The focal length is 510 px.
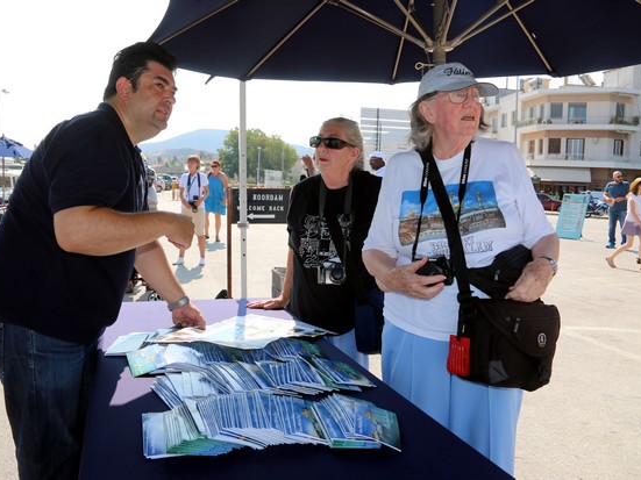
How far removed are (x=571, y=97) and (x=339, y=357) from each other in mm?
58832

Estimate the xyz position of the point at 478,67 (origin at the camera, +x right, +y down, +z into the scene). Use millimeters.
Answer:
(1320, -1438, 4319)

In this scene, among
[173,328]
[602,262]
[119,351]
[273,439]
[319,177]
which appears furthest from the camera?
[602,262]

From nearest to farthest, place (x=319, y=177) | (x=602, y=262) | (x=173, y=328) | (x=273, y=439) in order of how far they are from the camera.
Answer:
(x=273, y=439)
(x=173, y=328)
(x=319, y=177)
(x=602, y=262)

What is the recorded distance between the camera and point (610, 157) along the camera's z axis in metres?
52.6

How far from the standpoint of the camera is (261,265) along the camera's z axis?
9.60 metres

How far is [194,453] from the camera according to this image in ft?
3.74

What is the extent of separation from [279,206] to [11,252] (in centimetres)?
410

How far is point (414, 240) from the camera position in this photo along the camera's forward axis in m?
2.02

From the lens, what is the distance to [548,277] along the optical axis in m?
1.79

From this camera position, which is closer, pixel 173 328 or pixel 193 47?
pixel 173 328

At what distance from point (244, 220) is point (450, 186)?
2.98 m

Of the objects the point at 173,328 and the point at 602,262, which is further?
the point at 602,262

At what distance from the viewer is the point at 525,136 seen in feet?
191

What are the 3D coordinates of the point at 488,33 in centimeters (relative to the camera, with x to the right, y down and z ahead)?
(129, -159, 398)

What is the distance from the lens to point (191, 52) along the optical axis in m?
3.68

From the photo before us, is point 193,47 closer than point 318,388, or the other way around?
point 318,388

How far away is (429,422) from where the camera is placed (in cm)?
138

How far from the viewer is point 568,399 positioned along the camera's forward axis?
156 inches

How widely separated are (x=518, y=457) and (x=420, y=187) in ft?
6.35

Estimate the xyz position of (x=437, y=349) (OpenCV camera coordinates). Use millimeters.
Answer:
(444, 414, 1951)

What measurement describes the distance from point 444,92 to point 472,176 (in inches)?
14.5

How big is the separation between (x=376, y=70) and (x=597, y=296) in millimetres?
5506
